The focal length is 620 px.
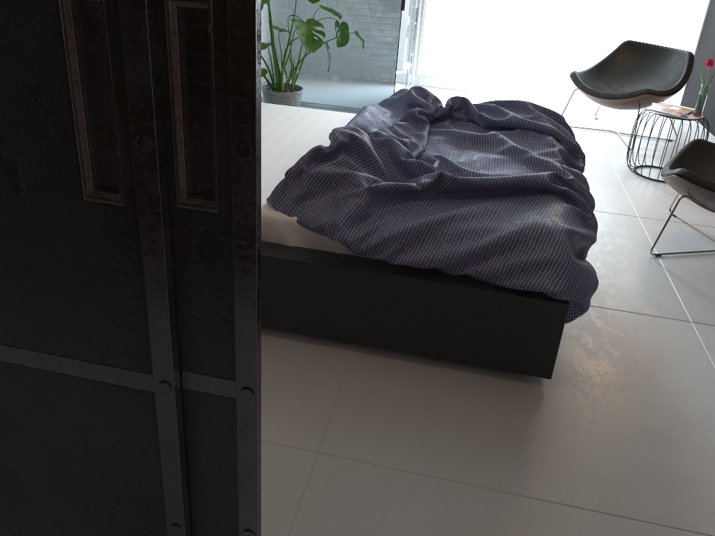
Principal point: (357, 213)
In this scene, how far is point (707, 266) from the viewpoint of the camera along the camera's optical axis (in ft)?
9.82

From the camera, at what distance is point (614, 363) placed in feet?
7.35

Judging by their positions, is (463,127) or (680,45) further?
(680,45)

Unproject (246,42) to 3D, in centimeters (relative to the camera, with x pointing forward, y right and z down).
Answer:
(74, -13, -20)

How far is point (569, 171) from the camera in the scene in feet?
8.18

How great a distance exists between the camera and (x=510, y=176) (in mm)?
2246

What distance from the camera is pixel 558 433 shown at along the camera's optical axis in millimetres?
1904

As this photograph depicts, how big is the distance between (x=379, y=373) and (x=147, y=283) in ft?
4.43

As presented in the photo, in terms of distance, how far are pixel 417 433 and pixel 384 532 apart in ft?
1.18

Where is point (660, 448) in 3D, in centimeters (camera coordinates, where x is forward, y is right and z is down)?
(187, 92, 71)

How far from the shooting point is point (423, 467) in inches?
68.6

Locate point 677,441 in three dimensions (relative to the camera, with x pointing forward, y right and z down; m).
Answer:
(1.90, 0.99, 0.71)

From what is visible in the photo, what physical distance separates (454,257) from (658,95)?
10.8 ft

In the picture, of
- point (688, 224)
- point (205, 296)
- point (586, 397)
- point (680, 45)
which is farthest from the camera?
point (680, 45)

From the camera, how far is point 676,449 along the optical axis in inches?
73.7

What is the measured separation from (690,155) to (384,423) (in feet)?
7.91

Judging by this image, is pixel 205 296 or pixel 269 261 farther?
pixel 269 261

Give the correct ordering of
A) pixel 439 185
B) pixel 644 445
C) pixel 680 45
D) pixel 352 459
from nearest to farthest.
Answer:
1. pixel 352 459
2. pixel 644 445
3. pixel 439 185
4. pixel 680 45

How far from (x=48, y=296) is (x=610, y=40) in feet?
18.5

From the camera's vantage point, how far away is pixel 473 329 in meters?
2.06

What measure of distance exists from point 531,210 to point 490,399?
66cm

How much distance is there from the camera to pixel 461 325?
207 cm

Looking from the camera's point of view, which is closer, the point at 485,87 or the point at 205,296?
the point at 205,296
